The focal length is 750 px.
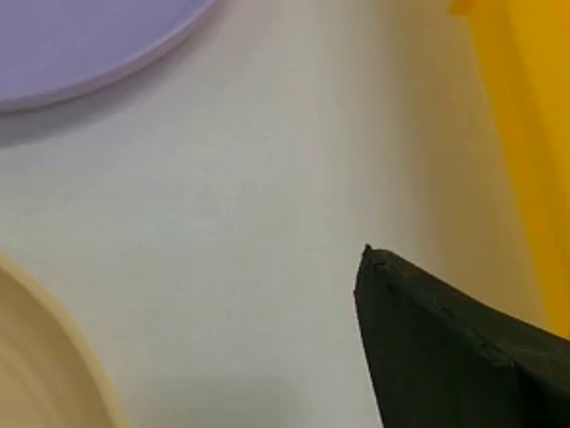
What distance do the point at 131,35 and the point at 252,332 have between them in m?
0.126

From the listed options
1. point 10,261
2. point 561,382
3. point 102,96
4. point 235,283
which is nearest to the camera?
point 561,382

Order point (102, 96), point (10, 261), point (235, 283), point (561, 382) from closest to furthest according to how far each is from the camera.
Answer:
1. point (561, 382)
2. point (10, 261)
3. point (235, 283)
4. point (102, 96)

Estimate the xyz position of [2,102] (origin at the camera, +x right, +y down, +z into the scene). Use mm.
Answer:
(-97, -38, 246)

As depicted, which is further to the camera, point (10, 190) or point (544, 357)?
point (10, 190)

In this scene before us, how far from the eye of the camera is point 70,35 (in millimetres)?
280

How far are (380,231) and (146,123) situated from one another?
8.8cm

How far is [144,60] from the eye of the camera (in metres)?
0.256

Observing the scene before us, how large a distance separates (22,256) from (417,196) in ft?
0.422

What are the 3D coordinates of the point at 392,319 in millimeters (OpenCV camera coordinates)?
(17, 17, 131)

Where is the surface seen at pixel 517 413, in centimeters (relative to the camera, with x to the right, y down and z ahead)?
(2.5, 2.2, 8.9)

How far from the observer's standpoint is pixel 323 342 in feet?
0.740

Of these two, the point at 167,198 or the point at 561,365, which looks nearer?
the point at 561,365

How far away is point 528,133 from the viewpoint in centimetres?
19.7

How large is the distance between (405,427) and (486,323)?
27mm

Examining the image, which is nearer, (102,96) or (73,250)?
(73,250)

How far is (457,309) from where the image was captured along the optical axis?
11.4cm

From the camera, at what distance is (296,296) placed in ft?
0.761

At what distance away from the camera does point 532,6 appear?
0.212 m

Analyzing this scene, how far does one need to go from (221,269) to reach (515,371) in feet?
0.495

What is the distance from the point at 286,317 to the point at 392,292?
101 mm

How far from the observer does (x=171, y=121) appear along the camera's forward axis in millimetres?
261

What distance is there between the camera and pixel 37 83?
0.269 meters
